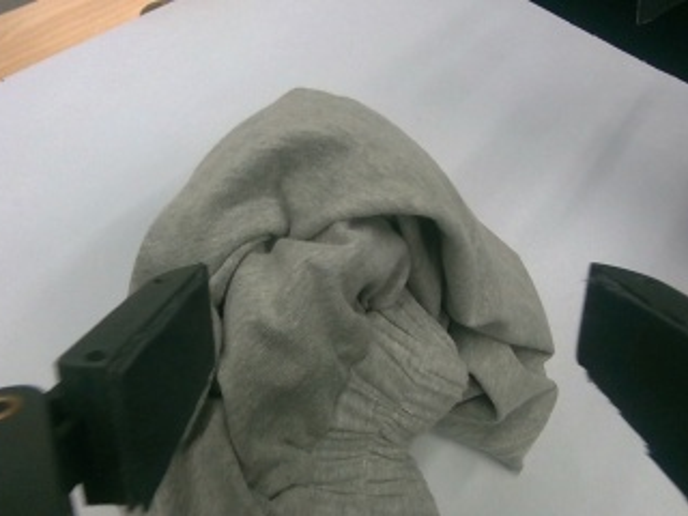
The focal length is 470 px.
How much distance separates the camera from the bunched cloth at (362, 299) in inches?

~6.0 in

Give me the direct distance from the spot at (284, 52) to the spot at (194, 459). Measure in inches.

~12.4 in

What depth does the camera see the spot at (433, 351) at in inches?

~6.4 in

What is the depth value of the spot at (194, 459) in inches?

~5.3 in

